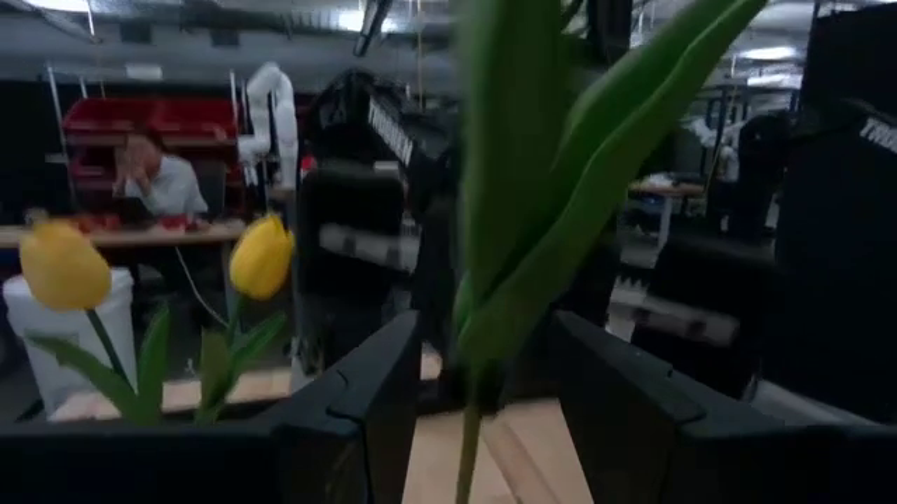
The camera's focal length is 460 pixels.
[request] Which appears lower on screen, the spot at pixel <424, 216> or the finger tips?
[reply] The finger tips
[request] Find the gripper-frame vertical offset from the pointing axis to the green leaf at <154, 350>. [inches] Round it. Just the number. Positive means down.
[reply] 4
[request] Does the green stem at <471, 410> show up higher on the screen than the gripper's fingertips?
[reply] No
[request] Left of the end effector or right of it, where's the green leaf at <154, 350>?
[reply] left
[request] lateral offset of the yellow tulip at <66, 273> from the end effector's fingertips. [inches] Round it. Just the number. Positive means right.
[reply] -8
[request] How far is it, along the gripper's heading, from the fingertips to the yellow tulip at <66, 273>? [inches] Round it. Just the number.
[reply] 5
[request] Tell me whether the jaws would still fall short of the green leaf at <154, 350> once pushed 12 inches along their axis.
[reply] No
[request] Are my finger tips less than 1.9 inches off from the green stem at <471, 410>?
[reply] Yes
